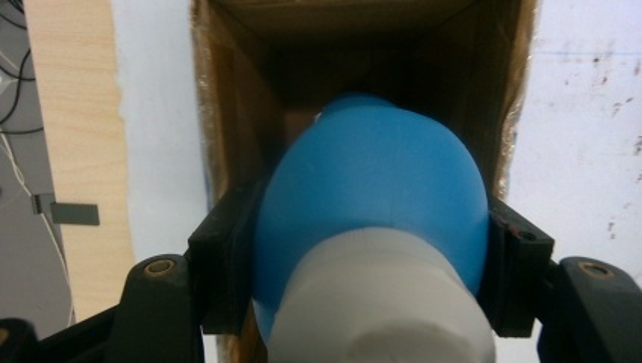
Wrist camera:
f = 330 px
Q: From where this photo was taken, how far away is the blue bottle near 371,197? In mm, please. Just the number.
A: 69
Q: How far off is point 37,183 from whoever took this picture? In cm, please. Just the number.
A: 101.4
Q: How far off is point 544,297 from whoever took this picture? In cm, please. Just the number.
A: 7.0
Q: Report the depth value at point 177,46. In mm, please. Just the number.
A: 261
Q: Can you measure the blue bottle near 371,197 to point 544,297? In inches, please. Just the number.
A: 1.7
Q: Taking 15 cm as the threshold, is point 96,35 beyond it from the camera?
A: yes
